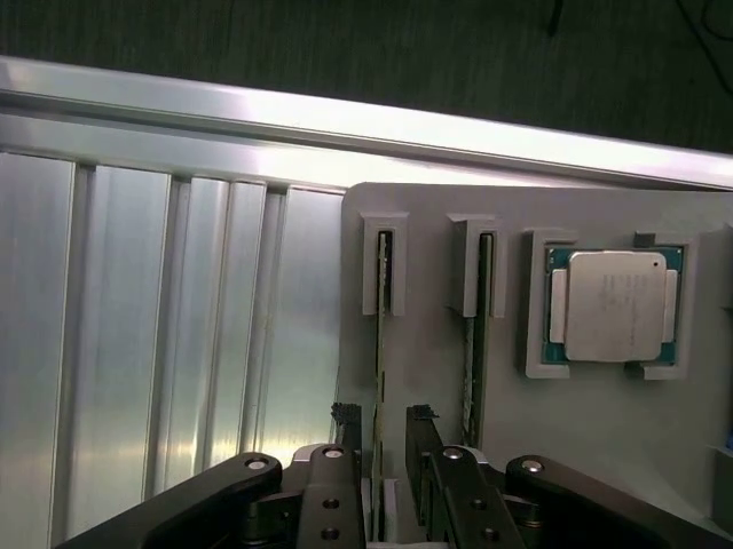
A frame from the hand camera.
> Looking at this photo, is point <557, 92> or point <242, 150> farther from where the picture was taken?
I think point <557, 92>.
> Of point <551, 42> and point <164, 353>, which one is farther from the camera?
point <551, 42>
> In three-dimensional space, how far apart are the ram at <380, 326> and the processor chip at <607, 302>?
Just about 88 mm.
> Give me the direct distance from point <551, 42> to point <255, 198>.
Around 1070 mm, point to point.
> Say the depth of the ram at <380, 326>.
164 mm from the camera.
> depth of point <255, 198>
Around 187 mm.
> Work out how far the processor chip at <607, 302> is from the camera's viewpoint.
Roughly 172 mm.
